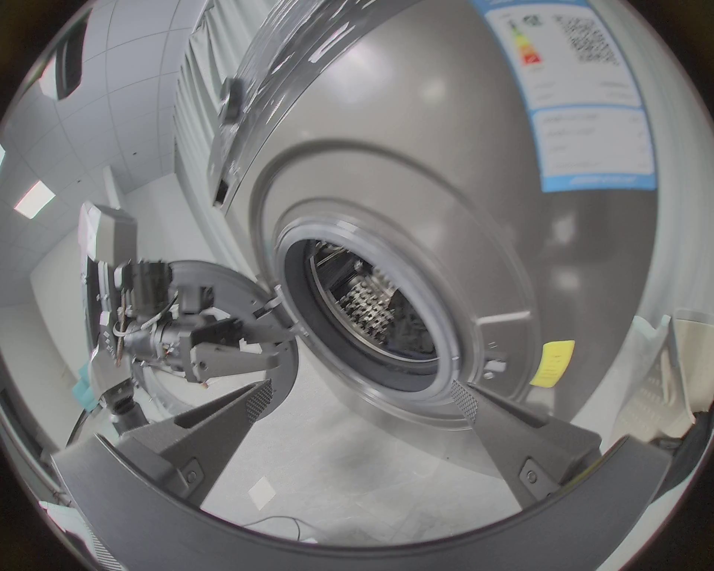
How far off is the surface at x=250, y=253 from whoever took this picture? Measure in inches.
Approximately 14.8 inches.
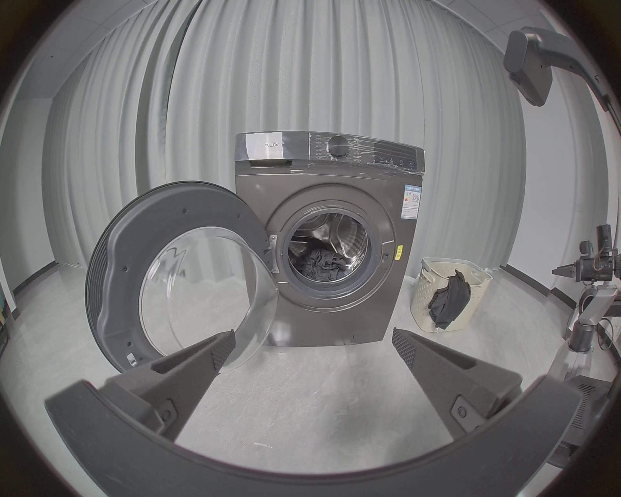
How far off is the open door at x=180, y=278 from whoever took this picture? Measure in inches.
Approximately 9.9 inches.
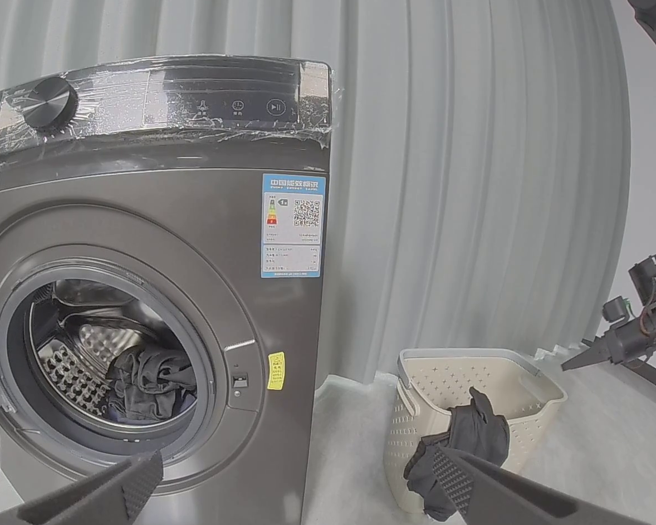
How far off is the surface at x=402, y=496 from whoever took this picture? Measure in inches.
Approximately 21.9 inches.
